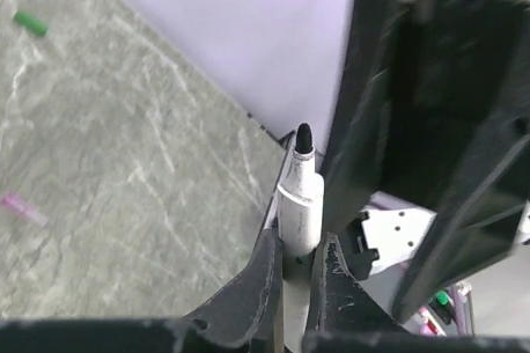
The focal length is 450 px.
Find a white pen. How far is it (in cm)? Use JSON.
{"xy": [300, 197], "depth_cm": 11.8}
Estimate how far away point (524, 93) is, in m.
0.160
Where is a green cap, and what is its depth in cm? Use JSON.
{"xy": [31, 20], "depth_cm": 48.1}
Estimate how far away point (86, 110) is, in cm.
48.8
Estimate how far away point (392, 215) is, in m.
0.507
